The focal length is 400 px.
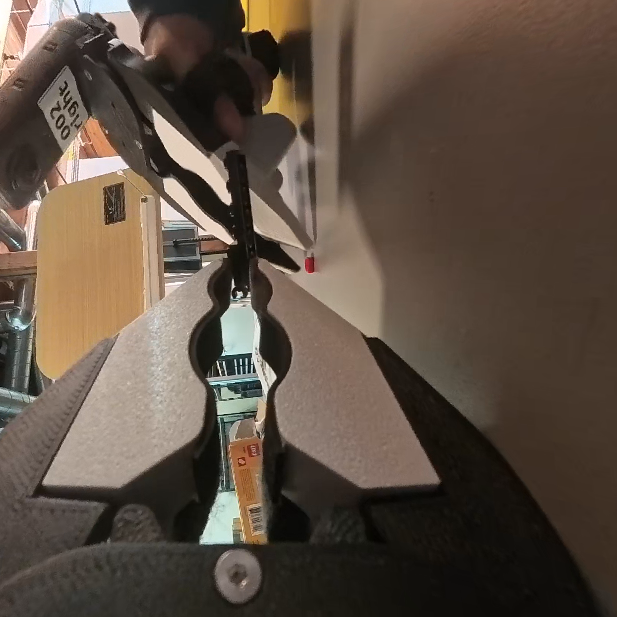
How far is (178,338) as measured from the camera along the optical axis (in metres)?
0.09

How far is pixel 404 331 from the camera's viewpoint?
0.11 m

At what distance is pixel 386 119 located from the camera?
0.11m

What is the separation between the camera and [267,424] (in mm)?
78

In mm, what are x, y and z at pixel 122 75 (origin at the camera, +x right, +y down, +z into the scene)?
(-93, -116, 183)

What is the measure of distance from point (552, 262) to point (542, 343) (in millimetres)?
12

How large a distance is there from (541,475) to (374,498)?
0.99 inches

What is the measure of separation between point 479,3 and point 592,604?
0.298 feet

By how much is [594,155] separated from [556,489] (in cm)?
4.6

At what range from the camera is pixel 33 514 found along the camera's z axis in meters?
0.05

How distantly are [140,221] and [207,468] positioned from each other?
0.62 m

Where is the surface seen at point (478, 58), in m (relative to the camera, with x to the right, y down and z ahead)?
(0.028, -0.042, 0.073)

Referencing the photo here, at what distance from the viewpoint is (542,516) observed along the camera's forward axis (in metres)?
0.07

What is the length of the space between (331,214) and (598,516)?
131 mm

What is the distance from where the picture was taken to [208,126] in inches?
7.11

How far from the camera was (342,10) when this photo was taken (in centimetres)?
13.4

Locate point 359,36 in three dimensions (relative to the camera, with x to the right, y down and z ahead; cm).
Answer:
(1.4, -8.1, 12.1)

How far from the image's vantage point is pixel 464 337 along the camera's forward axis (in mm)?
85
